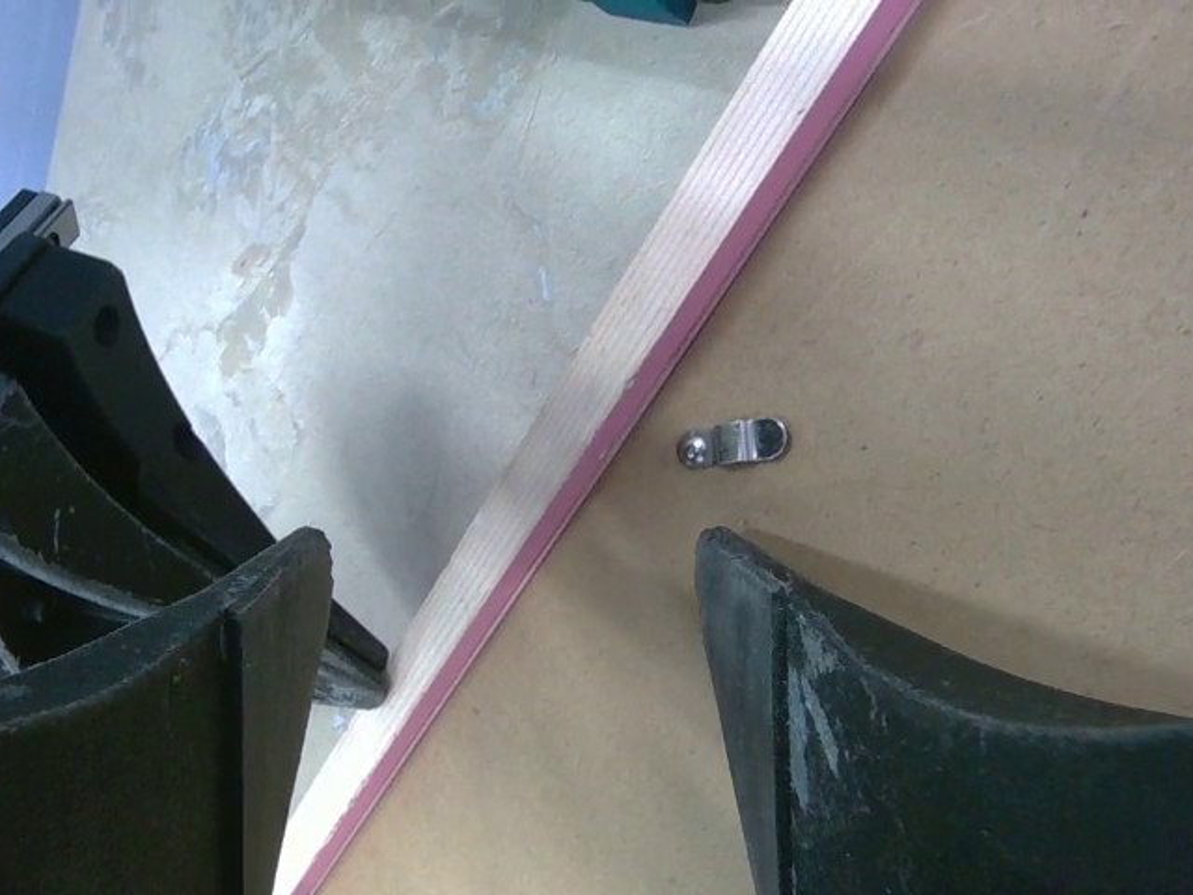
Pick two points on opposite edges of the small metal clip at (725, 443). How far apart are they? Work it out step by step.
Real size ≈ 2.2 cm
Edge pixels: (677, 449), (790, 436)
Size in the image = √((790 − 677)² + (449 − 436)²) = 114 px
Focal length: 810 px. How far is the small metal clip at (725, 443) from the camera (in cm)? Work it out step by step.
Depth = focal length × real size / size in the image = 810 × 2.2 / 114 = 15.6 cm
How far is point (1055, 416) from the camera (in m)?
0.123
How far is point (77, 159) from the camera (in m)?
0.446
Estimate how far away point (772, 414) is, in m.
0.155
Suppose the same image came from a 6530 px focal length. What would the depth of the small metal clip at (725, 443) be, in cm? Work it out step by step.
Depth = focal length × real size / size in the image = 6530 × 2.2 / 114 = 126.0 cm
